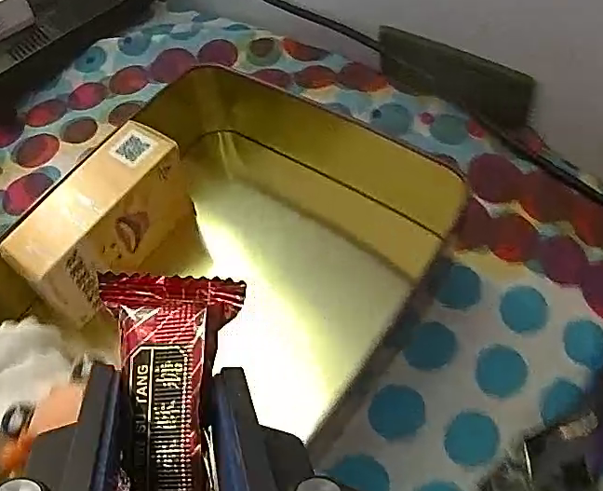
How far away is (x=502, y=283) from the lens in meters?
0.259

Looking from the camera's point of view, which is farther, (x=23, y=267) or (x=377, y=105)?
(x=377, y=105)

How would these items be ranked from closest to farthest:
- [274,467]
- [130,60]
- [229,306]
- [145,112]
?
[274,467] → [229,306] → [145,112] → [130,60]

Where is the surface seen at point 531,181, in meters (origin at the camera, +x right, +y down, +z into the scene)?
(0.126, -0.033, 0.291)

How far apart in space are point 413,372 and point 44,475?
184 millimetres

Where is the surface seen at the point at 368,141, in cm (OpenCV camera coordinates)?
(3.1, -4.5, 24.9)

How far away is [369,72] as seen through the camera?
1.120 feet

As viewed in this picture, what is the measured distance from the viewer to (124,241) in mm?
242

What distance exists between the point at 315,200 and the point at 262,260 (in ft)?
0.137

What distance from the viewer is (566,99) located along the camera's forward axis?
0.944 feet

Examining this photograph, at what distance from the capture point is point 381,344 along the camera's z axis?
195 mm

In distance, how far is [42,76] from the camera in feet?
1.152

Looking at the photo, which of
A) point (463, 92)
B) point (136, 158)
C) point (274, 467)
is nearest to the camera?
point (274, 467)

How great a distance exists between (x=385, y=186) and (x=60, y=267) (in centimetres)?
14.9

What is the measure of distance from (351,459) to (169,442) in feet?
0.442

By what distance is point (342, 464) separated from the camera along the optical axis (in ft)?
0.714

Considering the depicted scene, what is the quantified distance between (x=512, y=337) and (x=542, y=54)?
5.85 inches

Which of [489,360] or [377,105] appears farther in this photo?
[377,105]

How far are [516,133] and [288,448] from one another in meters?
0.276

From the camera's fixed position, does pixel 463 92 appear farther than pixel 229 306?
Yes

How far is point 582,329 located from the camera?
9.57 inches

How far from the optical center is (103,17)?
0.363 meters

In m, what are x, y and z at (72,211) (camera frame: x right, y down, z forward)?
(-0.094, -0.014, 0.223)
